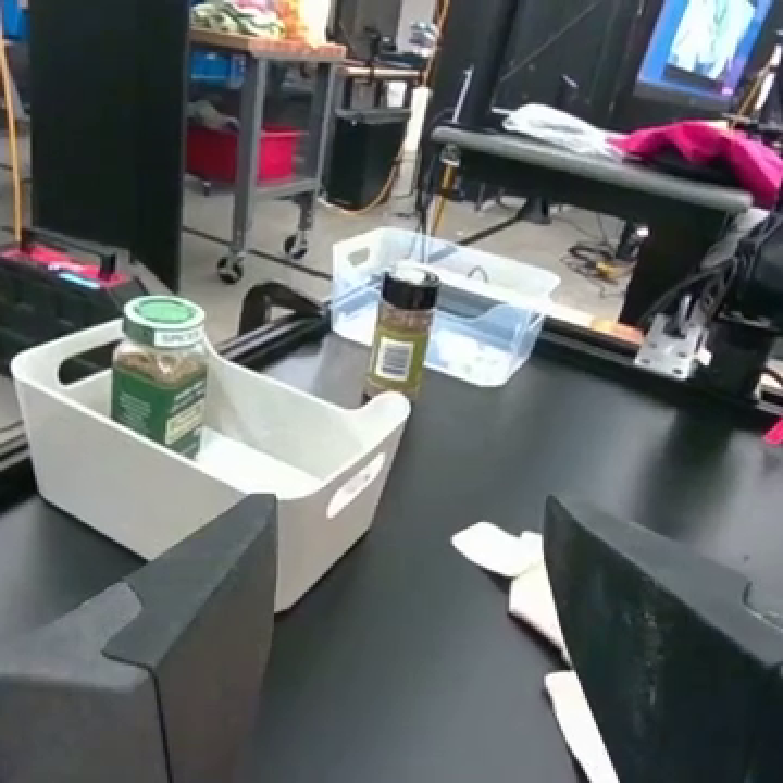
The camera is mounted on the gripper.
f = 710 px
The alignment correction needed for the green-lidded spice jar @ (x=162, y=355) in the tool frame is 0.11 metres left and 0.05 metres down.
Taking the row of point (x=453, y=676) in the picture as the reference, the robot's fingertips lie above it.
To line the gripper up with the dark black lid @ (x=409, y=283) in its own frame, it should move 0.03 metres right and 0.04 metres down.
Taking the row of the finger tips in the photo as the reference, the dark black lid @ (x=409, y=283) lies above it.
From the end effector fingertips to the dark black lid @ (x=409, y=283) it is 0.43 metres.
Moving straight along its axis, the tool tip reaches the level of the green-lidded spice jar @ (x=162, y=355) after 0.27 metres.
